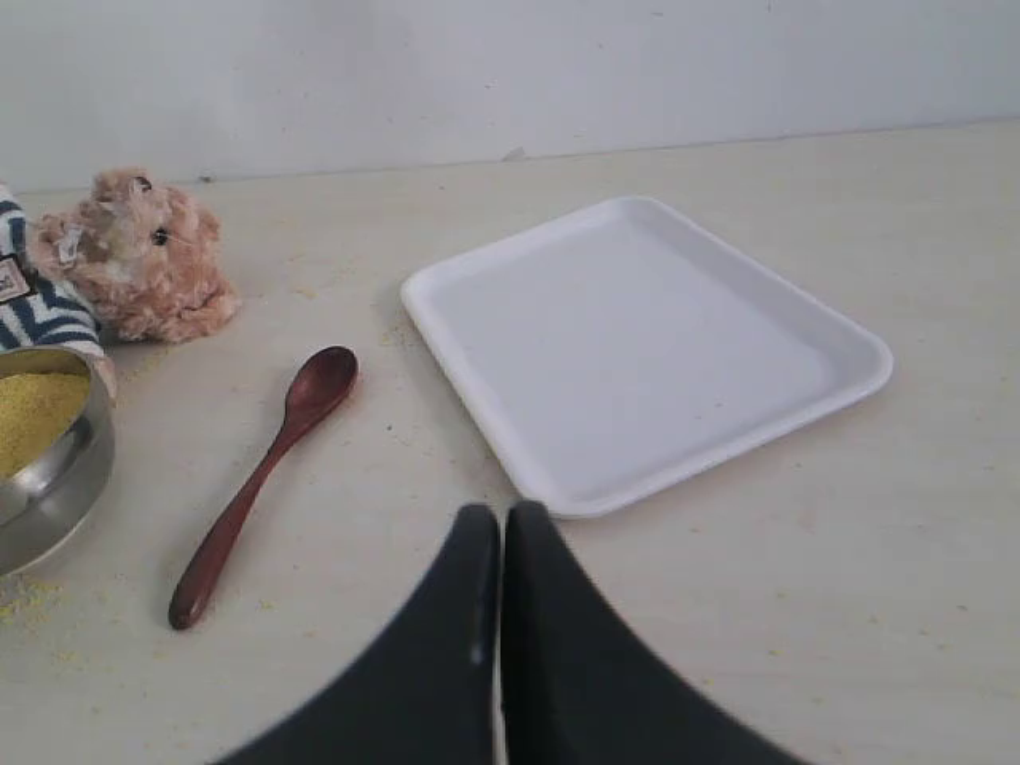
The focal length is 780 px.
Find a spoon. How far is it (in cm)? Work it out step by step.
Position in the image: (327, 375)
Endpoints: (169, 613), (345, 349)
Apparent size = √((345 - 169)² + (613 - 349)²) = 317 px
Real size ≈ 17.5 cm
Depth = focal length × real size / apparent size = 780 × 17.5 / 317 = 43.1 cm
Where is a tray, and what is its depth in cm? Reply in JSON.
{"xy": [617, 351], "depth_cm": 44.4}
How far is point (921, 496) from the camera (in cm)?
33.0
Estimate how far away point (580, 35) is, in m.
0.62
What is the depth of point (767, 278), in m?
0.46
